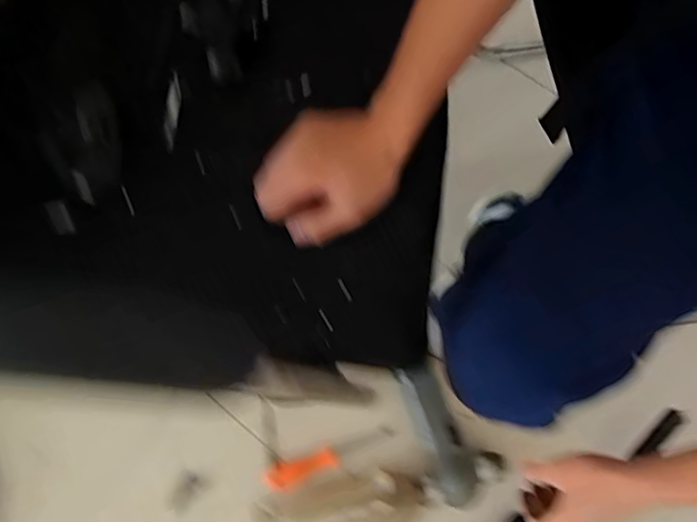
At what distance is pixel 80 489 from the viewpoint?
79.0cm

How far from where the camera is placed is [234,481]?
804 millimetres

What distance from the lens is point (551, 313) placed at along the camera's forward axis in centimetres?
36.4

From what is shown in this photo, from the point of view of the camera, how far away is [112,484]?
2.663 feet

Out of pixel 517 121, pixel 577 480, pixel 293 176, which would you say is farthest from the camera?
pixel 517 121

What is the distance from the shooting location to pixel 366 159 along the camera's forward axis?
394mm

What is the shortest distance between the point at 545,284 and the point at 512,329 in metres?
0.040

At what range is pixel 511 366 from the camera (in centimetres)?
36.1

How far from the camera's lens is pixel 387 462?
78.2 centimetres

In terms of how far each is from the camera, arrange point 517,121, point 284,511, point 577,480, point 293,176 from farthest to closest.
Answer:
point 517,121, point 284,511, point 577,480, point 293,176

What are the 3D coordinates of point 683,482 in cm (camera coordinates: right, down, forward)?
(25.0, 16.6, 39.5)

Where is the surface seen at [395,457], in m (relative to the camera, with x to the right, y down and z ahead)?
(0.070, 0.292, 0.785)

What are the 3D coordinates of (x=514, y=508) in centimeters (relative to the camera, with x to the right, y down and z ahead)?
(23.3, 34.8, 74.4)

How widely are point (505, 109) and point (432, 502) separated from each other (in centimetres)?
87.3

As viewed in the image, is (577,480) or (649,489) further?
(577,480)

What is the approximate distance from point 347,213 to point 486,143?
0.942 meters

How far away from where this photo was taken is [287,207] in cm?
41.1

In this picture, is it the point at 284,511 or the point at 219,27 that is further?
the point at 284,511

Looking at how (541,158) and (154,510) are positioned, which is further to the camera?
(541,158)

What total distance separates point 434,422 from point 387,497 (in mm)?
123

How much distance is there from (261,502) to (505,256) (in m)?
0.565

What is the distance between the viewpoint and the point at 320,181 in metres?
0.397

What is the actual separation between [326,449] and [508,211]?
0.446 metres
